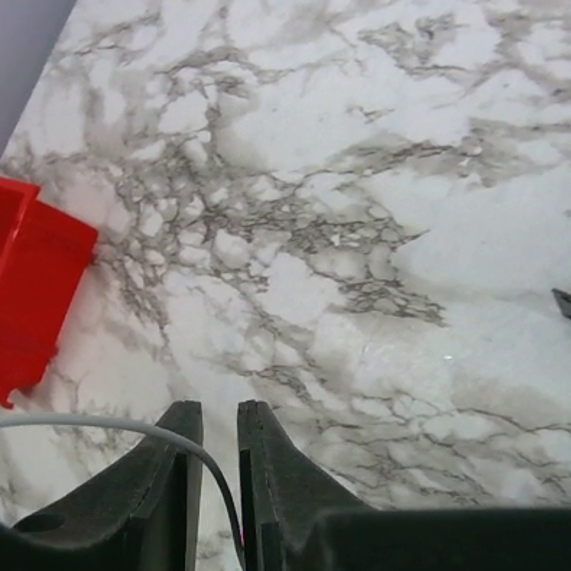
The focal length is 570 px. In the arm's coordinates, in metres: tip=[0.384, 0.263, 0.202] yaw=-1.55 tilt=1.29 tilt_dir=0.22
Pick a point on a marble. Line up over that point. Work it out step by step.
Marble: pixel (344, 188)
Spot straight below the gripper: (431, 479)
Offset right in the image ≈ -0.030 m
Offset up in the image ≈ 0.186 m
Image right, in the arm's axes = (cos(yaw), sin(yaw)) = (cos(-1.55), sin(-1.55)) = (0.021, -1.000)
Image up, in the arm's axes = (-sin(yaw), cos(yaw)) = (1.000, 0.021)
Move = offset right × image right + offset up × image up = -0.030 × (0.021, -1.000) + 0.186 × (1.000, 0.021) = (0.185, 0.034) m
Goal = tip + move = (0.384, 0.263) + (0.185, 0.034) = (0.569, 0.297) m
Distance to move = √(0.185² + 0.034²) = 0.188 m
Already lined up (within 0.02 m)? 0.188 ≥ 0.02, so no
